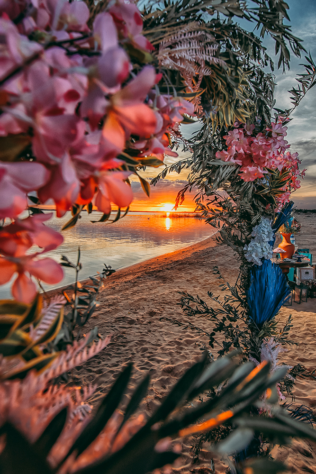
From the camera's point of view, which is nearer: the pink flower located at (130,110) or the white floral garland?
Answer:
pink flower
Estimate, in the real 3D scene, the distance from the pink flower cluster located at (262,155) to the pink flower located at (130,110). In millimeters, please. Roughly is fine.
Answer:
863
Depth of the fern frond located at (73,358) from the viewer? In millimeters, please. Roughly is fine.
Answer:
335
